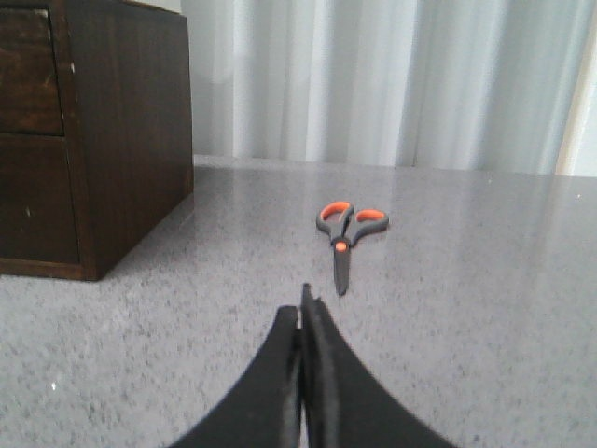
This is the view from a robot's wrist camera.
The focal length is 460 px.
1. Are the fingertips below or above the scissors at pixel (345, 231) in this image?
below
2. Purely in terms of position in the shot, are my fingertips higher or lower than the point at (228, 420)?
higher
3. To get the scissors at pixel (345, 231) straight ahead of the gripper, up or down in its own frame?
down
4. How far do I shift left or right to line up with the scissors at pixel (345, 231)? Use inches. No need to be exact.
right 2 in
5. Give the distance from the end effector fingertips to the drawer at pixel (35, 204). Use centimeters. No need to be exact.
30 cm
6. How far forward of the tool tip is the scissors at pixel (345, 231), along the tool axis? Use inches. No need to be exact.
14 in
